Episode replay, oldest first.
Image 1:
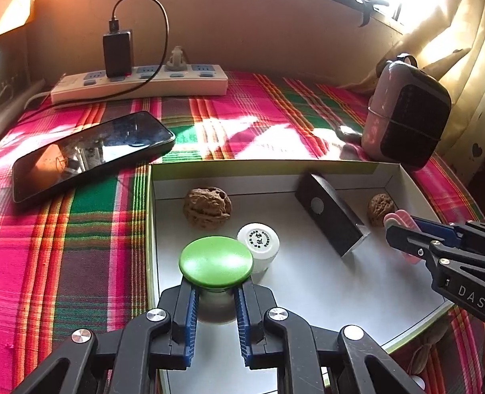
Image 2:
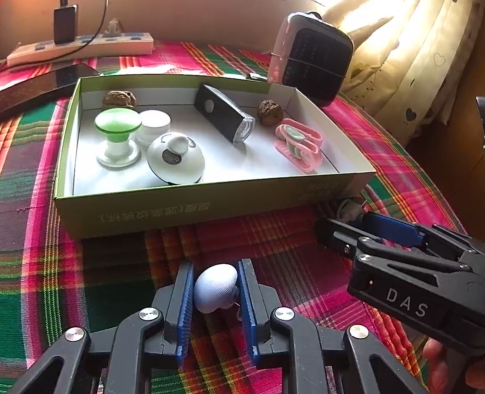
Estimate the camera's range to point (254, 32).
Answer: about 50.6 cm
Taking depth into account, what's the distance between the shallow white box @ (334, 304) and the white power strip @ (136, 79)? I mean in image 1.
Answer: about 33.6 cm
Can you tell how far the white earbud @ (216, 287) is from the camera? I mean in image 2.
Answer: about 10.1 cm
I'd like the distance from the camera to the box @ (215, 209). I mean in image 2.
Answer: about 14.1 cm
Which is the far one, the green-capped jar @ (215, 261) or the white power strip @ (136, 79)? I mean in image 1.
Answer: the white power strip
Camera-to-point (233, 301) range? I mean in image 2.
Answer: about 10.5 cm
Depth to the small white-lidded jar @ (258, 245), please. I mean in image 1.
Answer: about 14.4 cm
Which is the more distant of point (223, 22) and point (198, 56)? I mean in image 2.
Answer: point (223, 22)
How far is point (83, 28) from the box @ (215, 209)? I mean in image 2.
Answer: about 52.1 cm
